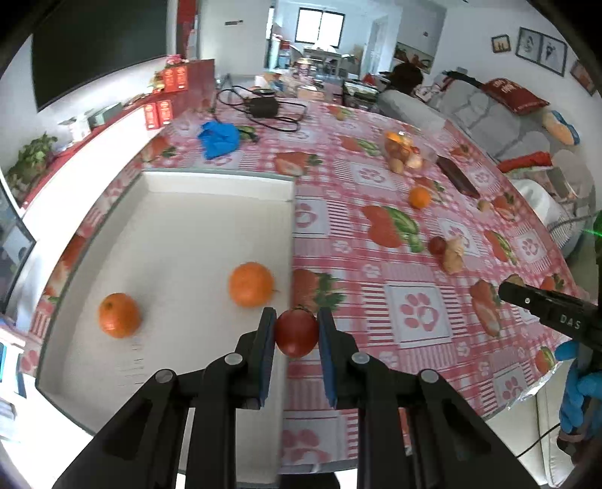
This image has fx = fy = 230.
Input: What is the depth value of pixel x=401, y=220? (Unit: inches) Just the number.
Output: 11.4
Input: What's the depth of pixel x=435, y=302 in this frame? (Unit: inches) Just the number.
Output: 8.4
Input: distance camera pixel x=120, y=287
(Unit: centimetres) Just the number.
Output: 17.7
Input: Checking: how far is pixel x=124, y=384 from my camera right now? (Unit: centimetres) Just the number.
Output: 12.5
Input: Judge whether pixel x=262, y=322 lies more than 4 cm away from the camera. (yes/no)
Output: Yes
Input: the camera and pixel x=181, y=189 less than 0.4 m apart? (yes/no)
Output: Yes
